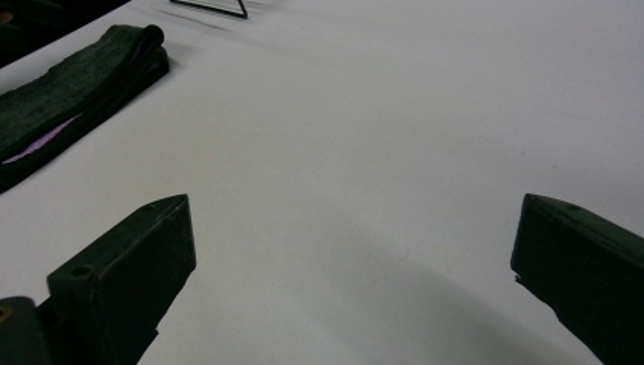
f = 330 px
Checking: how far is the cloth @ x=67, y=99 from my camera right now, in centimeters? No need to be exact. About 30cm.
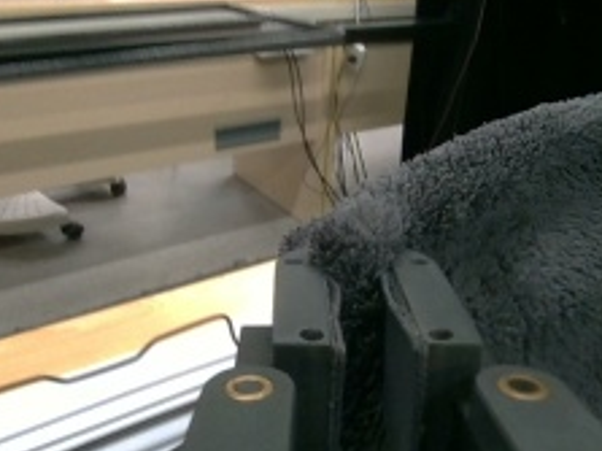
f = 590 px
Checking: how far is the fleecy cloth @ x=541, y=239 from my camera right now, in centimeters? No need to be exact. About 16cm.
